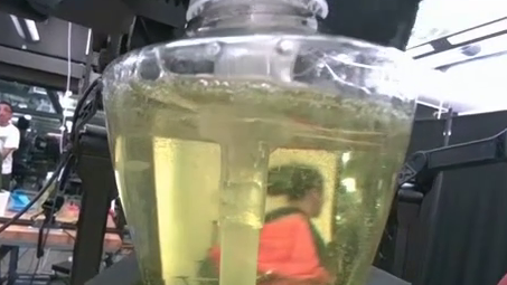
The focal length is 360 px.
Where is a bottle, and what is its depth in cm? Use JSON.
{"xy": [261, 107], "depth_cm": 6.3}
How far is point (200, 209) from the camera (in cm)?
6.9
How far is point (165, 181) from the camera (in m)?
0.069
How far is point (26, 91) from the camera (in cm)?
383.3
